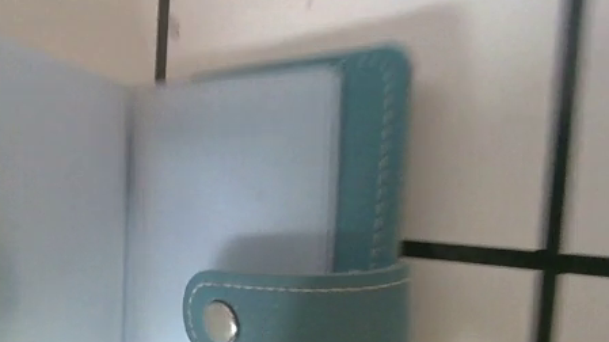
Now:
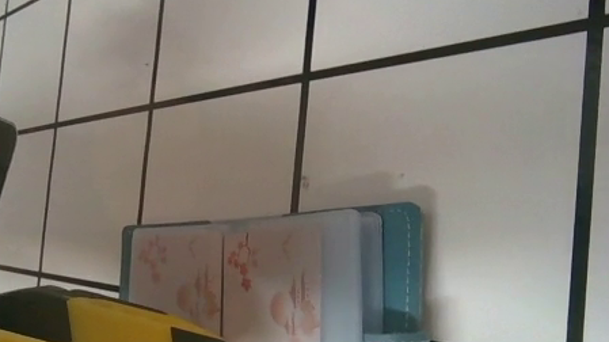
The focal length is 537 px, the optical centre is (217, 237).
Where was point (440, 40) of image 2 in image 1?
out of view
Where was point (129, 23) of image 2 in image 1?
out of view
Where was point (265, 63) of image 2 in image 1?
out of view
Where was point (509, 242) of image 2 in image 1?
[464, 85]
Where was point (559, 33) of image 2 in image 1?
out of view
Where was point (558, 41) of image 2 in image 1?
out of view
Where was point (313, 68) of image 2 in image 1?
out of view
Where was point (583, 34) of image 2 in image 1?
out of view
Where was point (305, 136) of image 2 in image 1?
out of view
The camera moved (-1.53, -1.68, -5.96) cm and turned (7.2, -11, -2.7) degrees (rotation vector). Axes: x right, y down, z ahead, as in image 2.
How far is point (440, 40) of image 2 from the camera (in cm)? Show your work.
Match in image 1: out of view, so can't triangulate
Depth ≈ 18.3 cm
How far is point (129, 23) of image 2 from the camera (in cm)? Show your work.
Match in image 1: out of view, so can't triangulate
Depth ≈ 31.0 cm
